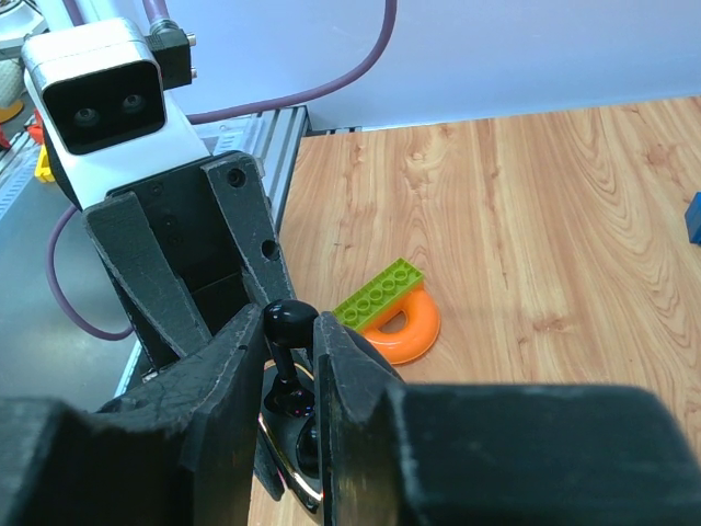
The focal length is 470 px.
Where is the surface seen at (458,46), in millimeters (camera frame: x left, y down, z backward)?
(-143, -289, -640)

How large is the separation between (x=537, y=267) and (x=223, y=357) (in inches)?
17.33

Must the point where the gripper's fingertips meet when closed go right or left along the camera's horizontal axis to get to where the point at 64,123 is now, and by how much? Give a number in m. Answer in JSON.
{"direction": "left", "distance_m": 0.084}

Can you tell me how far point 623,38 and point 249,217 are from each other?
0.635m

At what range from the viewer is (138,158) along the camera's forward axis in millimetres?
187

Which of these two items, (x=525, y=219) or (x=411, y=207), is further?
(x=411, y=207)

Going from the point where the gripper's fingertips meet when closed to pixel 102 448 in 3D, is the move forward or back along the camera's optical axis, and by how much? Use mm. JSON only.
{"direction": "back", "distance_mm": 107}

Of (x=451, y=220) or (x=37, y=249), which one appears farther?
(x=37, y=249)

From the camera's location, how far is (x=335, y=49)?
0.656 meters

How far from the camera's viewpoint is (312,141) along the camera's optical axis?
2.220 ft

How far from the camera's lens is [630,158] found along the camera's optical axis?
558 mm

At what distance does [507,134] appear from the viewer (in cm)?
61.8

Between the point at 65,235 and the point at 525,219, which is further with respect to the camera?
the point at 65,235

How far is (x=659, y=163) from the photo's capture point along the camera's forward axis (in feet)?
1.792

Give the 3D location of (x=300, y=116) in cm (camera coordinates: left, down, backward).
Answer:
(7.8, -22.6, -72.0)

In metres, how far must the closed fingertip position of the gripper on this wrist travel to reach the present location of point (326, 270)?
0.376

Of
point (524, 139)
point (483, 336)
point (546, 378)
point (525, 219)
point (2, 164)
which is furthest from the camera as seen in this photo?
point (2, 164)

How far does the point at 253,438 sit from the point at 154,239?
0.289 ft

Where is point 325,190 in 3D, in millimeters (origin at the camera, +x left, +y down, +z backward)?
(33, -94, -608)

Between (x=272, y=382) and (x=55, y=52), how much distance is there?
13.3 centimetres

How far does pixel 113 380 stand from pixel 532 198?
1.625ft

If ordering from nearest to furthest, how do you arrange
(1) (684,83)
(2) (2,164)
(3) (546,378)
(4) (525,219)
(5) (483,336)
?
(3) (546,378), (5) (483,336), (4) (525,219), (1) (684,83), (2) (2,164)

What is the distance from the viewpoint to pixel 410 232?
0.540 m

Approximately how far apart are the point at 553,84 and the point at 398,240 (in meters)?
0.343

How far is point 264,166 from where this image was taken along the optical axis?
0.657 m

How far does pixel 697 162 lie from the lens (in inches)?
21.21

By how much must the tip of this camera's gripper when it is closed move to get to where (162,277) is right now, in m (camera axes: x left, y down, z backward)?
(0.051, -0.012, -0.023)
